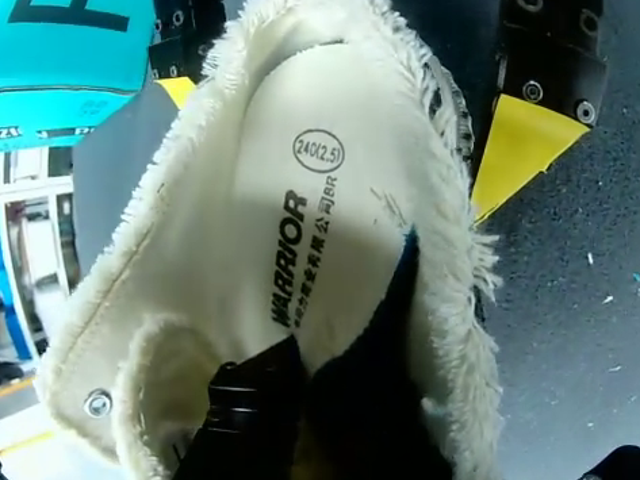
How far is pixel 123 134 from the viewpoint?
0.196m

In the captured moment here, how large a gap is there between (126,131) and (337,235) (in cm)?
22.4

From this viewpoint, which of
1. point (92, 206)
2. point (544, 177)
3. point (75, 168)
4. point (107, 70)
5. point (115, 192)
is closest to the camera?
point (544, 177)

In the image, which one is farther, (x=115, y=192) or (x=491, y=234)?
(x=115, y=192)

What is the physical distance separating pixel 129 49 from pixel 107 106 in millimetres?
53

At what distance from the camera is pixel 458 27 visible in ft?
0.230

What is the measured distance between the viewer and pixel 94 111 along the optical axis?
17.1cm

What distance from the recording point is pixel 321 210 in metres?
0.079

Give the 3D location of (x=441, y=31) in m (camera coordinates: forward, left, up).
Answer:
(0.073, -0.043, 0.072)

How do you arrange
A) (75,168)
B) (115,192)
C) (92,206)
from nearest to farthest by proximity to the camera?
1. (115,192)
2. (92,206)
3. (75,168)

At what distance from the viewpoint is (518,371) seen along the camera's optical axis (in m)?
0.079

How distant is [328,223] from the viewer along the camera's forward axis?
0.079m

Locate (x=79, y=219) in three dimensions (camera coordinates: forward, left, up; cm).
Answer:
(32.3, 36.8, 3.0)

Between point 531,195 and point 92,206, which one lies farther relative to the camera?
point 92,206

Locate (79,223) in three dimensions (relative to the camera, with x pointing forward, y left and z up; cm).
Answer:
(32.4, 36.9, 2.4)

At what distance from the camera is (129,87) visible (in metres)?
0.154

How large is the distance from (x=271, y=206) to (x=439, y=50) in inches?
3.08

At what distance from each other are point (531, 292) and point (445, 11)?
10.2cm

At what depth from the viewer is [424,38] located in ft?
0.255

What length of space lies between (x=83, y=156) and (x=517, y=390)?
1.566ft

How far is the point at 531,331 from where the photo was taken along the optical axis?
7.6 cm

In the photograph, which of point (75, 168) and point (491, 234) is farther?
point (75, 168)
